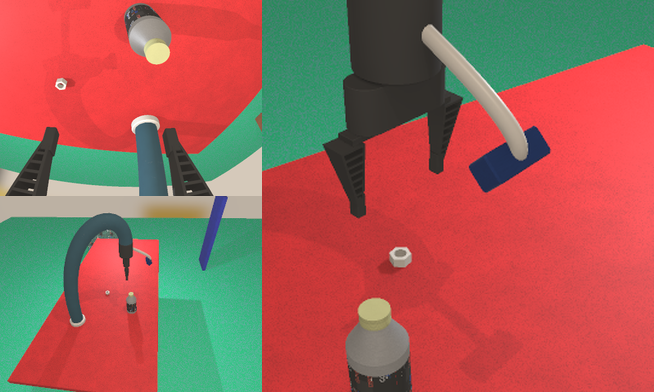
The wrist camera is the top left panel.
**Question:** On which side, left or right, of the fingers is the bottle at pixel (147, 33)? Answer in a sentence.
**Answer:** Relative to the end effector, the bottle at pixel (147, 33) falls on the right.

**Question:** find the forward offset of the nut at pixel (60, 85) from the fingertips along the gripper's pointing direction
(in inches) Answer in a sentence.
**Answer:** Only counting the approach direction, the nut at pixel (60, 85) is forward of the fingertip plane by 9.3 in.

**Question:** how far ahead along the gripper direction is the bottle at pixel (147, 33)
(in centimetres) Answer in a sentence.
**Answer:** The approach depth from the fingertips to the bottle at pixel (147, 33) is about 11.9 cm.

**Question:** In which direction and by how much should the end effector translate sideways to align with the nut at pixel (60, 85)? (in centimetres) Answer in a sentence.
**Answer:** The off-center distance of the nut at pixel (60, 85) from the gripper centerline is 12.6 cm left.

